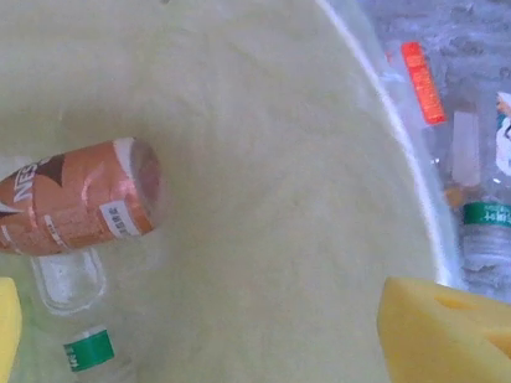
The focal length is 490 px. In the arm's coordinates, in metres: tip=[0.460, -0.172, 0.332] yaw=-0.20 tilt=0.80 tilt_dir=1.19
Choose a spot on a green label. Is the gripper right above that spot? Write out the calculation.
Green label: at (479, 213)
Where the gripper would land: (127, 297)
Offset right in the image ≈ 0.301 m
Offset up in the image ≈ 0.067 m
Image right, in the arm's axes = (cos(yaw), sin(yaw)) = (cos(-0.20), sin(-0.20)) = (0.980, -0.199)
Image up, in the arm's axes = (-sin(yaw), cos(yaw)) = (0.199, 0.980)
Move = offset right · image right + offset up · image up = 0.301 · (0.980, -0.199) + 0.067 · (0.199, 0.980) = (0.308, 0.006) m
Target = tip + move = (0.460, -0.172) + (0.308, 0.006) = (0.768, -0.166) m
Distance to move = √(0.308² + 0.006²) = 0.308 m
Lined up (within 0.02 m)? 0.308 ≥ 0.02, so no
